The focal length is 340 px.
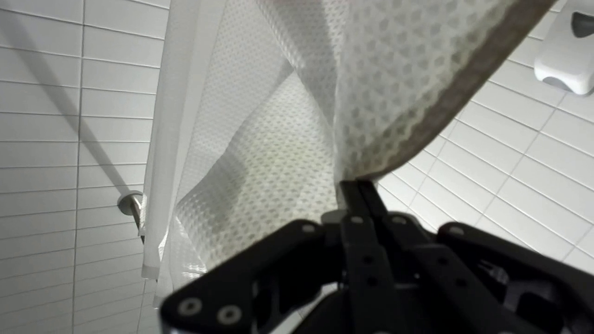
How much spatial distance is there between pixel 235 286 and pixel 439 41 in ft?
0.415

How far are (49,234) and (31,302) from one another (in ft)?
0.834

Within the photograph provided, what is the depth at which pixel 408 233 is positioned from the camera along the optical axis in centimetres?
11.8

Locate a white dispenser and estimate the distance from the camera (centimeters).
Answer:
(563, 55), 82.7 centimeters

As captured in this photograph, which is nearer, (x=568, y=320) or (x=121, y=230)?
(x=568, y=320)

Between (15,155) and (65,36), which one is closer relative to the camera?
(65,36)

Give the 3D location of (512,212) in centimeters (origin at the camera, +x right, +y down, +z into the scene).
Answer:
(62.9, 13.3, 99.7)

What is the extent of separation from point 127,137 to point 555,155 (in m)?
1.154

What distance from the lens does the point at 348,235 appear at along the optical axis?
0.114 metres

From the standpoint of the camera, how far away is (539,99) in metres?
0.939

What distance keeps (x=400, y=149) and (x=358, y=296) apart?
9.4cm

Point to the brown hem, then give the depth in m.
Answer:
(471,80), 0.144 m

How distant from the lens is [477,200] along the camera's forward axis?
1.079 metres

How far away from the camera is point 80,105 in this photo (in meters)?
0.828

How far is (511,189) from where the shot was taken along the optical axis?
0.998 metres

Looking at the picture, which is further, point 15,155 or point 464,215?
point 464,215

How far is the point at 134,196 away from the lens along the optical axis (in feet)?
3.370

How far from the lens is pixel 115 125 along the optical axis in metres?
0.897

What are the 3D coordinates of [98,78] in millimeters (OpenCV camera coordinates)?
(-477, -213, 819)
